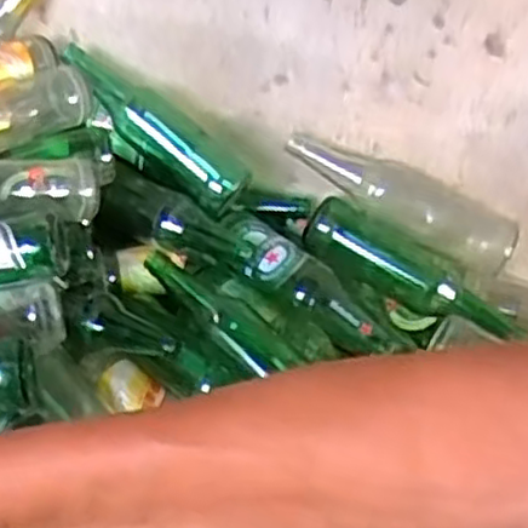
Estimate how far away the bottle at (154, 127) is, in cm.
95.9
